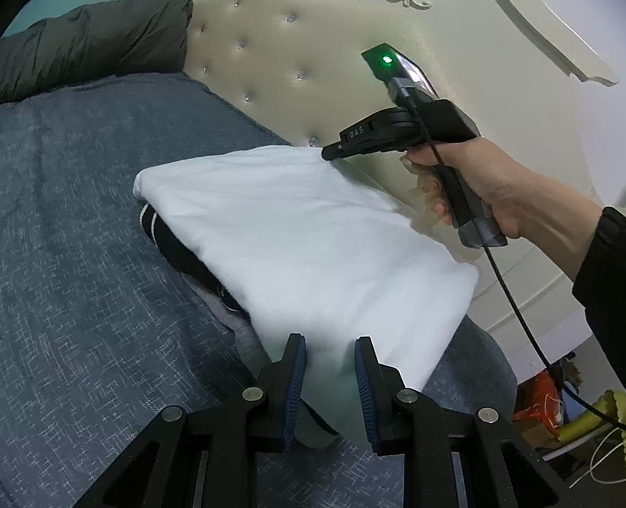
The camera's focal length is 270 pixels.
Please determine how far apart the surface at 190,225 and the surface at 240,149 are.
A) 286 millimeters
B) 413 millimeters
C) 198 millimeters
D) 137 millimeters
A

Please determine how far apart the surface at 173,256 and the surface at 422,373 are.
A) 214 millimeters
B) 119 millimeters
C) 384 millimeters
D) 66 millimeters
A

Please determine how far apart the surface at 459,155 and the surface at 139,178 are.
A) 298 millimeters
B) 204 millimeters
A

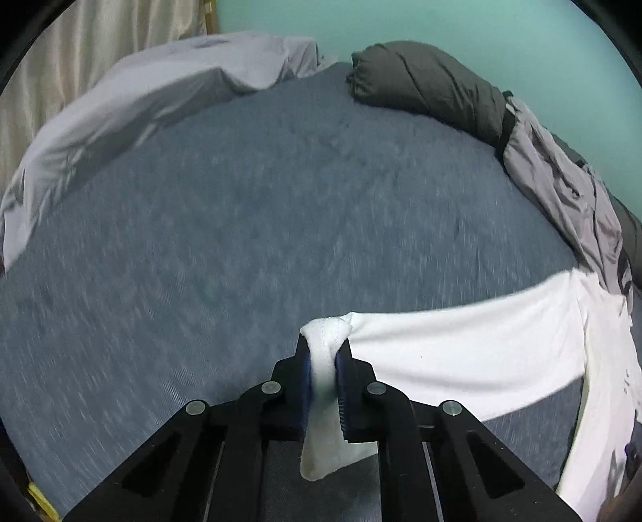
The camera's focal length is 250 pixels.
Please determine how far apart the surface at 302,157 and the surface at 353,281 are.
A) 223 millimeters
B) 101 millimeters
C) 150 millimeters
A

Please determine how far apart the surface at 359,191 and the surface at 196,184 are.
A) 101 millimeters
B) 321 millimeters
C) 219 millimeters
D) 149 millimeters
C

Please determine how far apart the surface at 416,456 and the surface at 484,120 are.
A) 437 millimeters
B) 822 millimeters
B

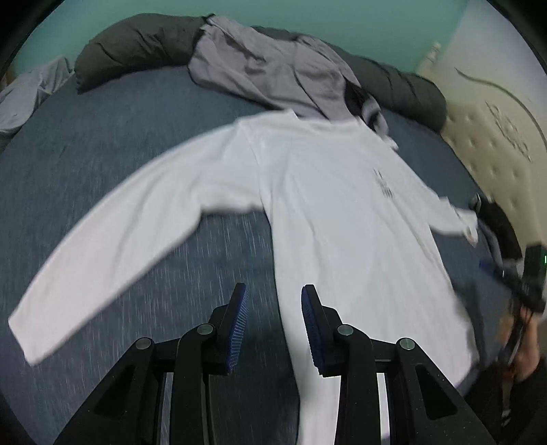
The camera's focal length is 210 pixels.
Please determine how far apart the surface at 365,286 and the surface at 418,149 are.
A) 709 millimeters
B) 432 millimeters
A

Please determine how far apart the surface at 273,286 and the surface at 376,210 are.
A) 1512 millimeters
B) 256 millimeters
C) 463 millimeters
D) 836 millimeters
B

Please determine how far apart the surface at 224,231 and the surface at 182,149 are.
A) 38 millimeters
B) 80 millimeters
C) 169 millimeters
C

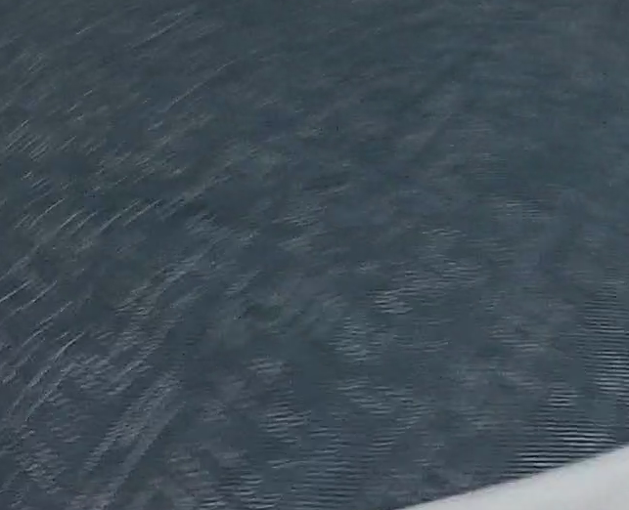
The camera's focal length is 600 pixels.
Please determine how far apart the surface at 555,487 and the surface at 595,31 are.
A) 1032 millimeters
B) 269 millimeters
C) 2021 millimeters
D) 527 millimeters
B

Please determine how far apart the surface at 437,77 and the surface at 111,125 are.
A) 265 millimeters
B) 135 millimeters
B

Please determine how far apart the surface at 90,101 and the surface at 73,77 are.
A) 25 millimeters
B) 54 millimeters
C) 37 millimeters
A

